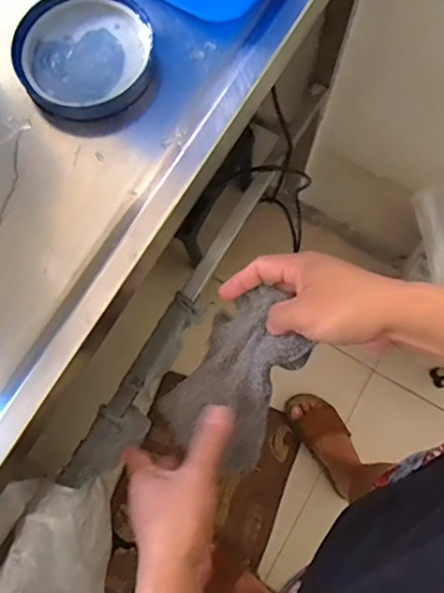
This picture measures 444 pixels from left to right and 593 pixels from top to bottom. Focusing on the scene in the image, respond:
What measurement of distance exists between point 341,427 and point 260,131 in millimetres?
664

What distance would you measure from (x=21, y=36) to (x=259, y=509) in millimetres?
1055

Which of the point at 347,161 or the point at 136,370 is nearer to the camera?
the point at 136,370

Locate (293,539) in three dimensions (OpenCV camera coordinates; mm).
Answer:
(155, 525, 1217)

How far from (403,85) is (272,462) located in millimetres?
822

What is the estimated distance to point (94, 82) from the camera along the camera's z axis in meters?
0.475

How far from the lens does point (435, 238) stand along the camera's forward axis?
0.921 m

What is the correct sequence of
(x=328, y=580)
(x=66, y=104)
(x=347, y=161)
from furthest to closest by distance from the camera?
1. (x=347, y=161)
2. (x=66, y=104)
3. (x=328, y=580)

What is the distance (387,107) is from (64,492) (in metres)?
0.774

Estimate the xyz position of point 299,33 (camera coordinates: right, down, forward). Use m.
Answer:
(0.071, -0.241, 0.498)

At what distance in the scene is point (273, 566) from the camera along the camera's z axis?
1.194 meters

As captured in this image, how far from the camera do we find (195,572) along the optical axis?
374 millimetres

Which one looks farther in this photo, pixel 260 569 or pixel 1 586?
pixel 260 569

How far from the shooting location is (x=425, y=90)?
0.836 m

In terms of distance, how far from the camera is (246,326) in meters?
0.463

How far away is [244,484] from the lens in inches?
48.42

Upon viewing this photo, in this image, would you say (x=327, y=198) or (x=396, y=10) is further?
(x=327, y=198)

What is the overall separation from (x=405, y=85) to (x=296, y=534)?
92.7 centimetres

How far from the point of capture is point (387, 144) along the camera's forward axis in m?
0.988

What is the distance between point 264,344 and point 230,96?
0.702 feet

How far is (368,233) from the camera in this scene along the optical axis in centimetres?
133.0

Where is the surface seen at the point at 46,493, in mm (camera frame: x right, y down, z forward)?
(-242, 270, 765)

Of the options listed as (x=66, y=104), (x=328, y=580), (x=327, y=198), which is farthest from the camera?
(x=327, y=198)
